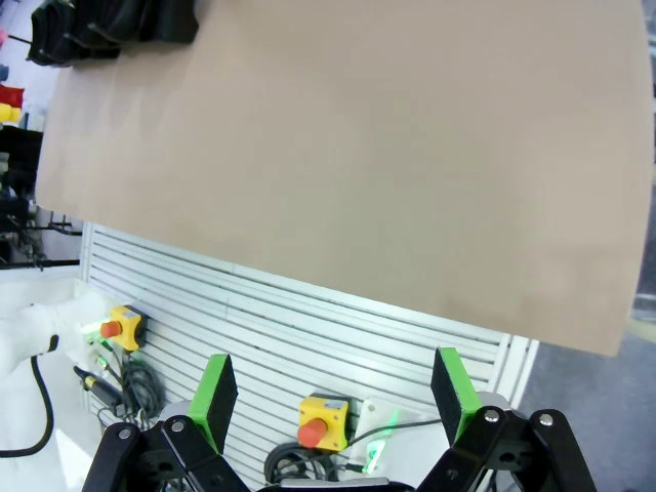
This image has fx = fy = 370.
Input: Can you tell how far the similar button box at <321, 418> is from the camera (inches)?
Output: 21.7 in
Input: How far back from the lens is point <595, 392> (inches)?
Output: 40.9 in
Input: Distance, point <595, 392> to the similar button box at <321, 418> (inches)?
Output: 44.1 in
Input: Distance from point <115, 350> to point <172, 15> (inches)?
Output: 28.8 in
Input: Is point <324, 141> more distant from the camera than 30 in?
Output: no
Input: Need depth of point <347, 168> from the camera. Give it in inches.
Output: 17.4 in
